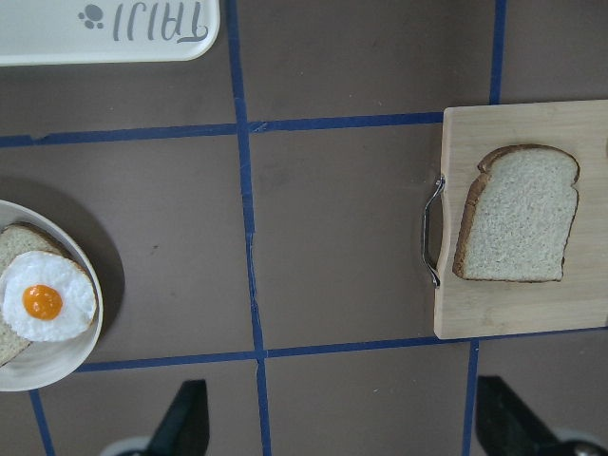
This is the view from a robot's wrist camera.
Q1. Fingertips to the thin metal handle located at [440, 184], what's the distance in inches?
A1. About 12.1 inches straight-line.

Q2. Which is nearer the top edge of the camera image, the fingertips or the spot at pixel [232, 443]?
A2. The fingertips are closer to the top edge than the spot at pixel [232, 443].

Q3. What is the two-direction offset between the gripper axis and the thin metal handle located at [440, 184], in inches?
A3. Move 4.6 inches to the right and 2.7 inches up.

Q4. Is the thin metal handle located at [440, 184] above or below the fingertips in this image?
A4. The thin metal handle located at [440, 184] appears above the fingertips in the image.

